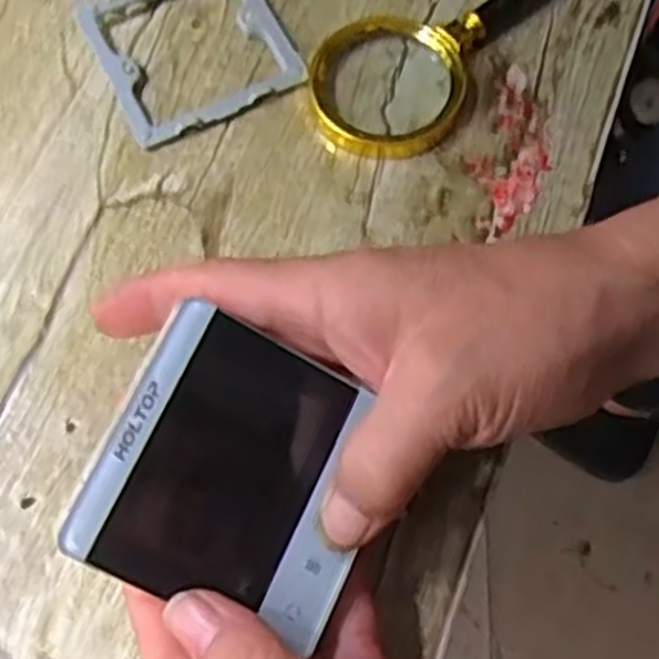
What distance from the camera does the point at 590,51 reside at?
415 millimetres

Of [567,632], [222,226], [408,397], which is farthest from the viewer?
[567,632]

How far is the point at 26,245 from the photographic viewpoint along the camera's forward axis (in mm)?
375

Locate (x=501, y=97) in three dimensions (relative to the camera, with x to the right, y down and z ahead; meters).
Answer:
(0.078, -0.105, 0.408)

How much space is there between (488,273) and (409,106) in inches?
6.59

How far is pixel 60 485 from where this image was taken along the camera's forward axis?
13.21 inches

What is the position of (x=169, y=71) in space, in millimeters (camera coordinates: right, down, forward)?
(-74, -120, 414)

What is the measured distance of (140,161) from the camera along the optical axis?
39.3cm

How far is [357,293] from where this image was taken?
0.265m

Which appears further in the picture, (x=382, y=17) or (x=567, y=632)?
(x=567, y=632)

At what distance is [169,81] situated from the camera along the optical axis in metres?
0.412

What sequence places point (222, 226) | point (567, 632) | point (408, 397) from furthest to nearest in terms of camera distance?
point (567, 632) > point (222, 226) > point (408, 397)

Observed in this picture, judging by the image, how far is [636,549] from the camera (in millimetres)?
802

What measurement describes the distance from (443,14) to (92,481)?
0.947ft

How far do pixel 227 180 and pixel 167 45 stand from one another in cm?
8.0

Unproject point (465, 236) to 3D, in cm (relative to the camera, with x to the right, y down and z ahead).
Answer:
(5.7, -3.9, 38.0)

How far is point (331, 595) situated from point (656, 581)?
0.604 m

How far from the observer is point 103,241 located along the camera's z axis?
370 millimetres

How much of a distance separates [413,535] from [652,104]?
1.724ft

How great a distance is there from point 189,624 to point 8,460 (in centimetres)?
12.5

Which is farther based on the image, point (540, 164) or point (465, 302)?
point (540, 164)

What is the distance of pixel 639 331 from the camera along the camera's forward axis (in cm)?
26.9
